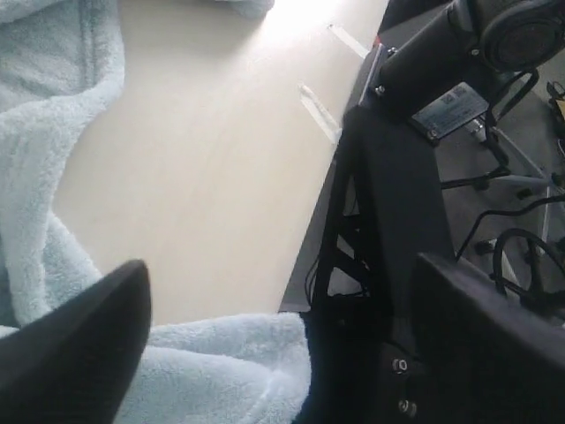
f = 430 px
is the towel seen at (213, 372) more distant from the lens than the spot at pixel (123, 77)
no
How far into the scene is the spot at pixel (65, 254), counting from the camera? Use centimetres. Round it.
I'd say 24cm.
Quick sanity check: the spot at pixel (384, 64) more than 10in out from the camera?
yes
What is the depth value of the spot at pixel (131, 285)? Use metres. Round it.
Somewhere near 0.10m.
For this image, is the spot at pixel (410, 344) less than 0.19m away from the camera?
no
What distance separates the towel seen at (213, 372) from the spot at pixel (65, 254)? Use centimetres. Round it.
I'd say 10cm.
